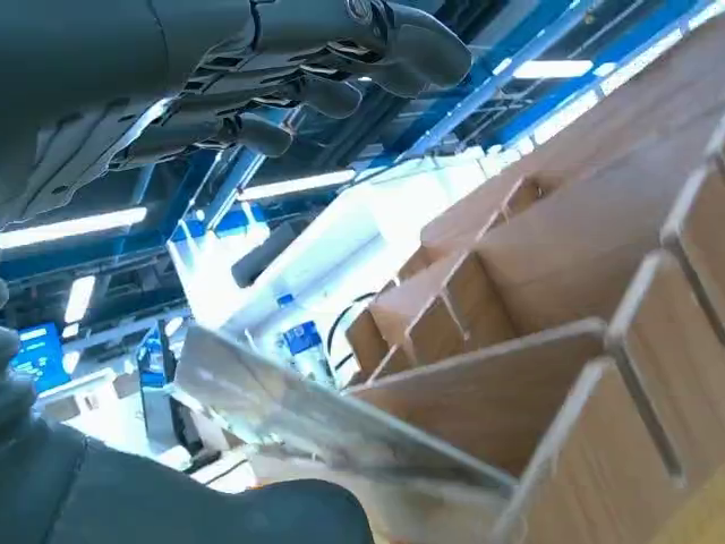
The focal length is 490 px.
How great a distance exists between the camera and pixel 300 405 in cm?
9.9

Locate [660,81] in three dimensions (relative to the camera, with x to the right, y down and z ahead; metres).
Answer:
(0.100, -0.064, 0.164)

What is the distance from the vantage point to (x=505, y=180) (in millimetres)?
237

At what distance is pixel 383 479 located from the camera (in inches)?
4.12

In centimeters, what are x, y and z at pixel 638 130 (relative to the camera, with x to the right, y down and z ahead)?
(10.0, -5.1, 17.7)

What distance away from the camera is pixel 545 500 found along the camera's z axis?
0.063 m

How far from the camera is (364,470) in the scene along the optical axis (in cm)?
11.4

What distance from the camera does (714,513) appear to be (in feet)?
0.240

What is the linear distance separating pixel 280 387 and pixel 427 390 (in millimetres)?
45

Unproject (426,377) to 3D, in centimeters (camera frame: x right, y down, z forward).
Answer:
(1.6, 2.6, 12.1)

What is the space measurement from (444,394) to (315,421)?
3.4 centimetres

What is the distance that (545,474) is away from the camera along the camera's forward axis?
0.064 metres

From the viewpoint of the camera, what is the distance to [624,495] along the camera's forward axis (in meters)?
0.068

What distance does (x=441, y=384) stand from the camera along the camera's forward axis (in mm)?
118
